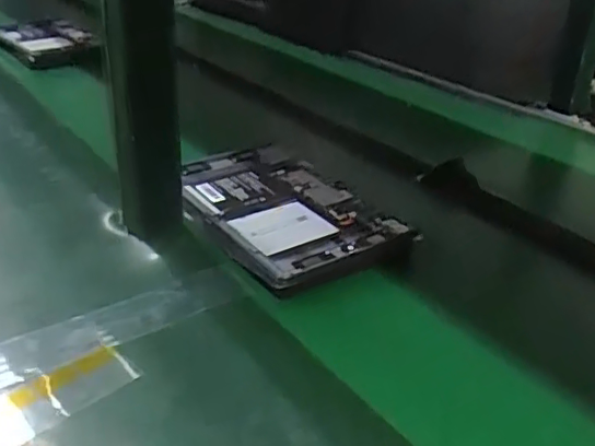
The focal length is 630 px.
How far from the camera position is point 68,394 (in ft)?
1.45

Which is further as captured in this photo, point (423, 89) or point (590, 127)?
point (423, 89)

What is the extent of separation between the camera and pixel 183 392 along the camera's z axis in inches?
17.19

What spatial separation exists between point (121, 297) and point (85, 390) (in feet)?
0.33

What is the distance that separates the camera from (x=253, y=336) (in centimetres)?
48.6

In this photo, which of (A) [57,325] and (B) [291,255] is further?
(B) [291,255]

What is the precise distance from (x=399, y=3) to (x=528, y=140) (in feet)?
1.43

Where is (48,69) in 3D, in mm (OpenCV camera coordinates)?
(-466, -288, 1183)

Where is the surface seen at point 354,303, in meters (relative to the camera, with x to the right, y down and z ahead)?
(0.049, 0.069, 0.545)

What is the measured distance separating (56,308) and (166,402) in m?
0.15

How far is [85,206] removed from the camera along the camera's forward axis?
26.81 inches

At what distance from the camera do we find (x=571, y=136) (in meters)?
0.94

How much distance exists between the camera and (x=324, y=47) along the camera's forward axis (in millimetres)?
1387

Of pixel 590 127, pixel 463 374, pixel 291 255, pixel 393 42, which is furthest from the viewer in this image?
pixel 393 42

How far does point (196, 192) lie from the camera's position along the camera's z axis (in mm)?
655

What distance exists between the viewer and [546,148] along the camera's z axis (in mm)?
948

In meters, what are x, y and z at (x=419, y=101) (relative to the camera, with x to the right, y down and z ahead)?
(0.198, -0.198, 1.024)

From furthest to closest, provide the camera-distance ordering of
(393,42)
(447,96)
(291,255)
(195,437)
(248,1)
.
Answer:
1. (248,1)
2. (393,42)
3. (447,96)
4. (291,255)
5. (195,437)

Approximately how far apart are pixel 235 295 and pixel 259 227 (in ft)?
0.30

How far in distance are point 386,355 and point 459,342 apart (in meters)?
0.06

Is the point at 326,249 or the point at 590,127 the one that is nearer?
the point at 326,249

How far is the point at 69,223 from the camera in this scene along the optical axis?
66.6 cm

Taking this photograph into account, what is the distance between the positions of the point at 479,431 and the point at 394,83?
716mm
